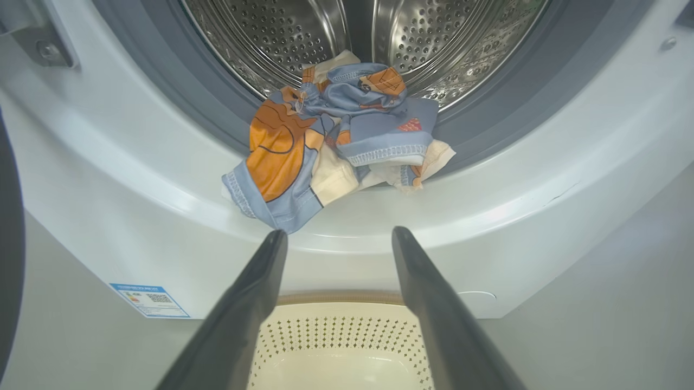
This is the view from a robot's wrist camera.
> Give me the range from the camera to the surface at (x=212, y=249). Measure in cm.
About 29.9 cm from the camera.
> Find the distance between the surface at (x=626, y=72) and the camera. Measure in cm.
About 16.9 cm.
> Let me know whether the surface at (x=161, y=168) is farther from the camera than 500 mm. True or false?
False.
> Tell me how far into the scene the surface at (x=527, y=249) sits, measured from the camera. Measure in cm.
The surface at (x=527, y=249) sits about 28.1 cm away.
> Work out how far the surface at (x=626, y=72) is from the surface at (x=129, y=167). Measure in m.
Approximately 0.387 m.
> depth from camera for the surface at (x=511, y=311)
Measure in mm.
Looks like 398 mm.
